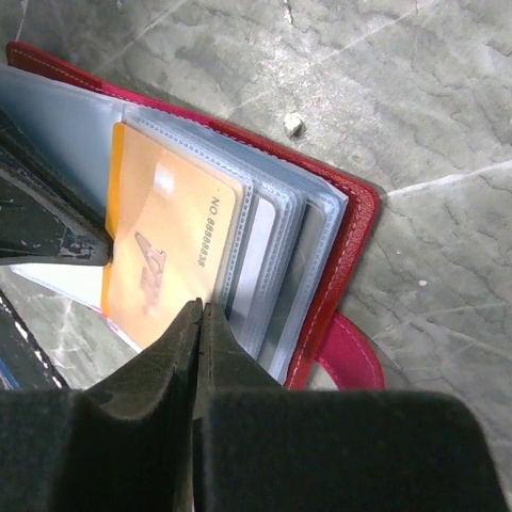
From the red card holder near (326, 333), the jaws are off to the left as seen in the photo.
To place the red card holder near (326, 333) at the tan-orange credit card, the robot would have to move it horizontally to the left in the image.
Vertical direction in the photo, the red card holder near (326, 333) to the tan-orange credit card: up.
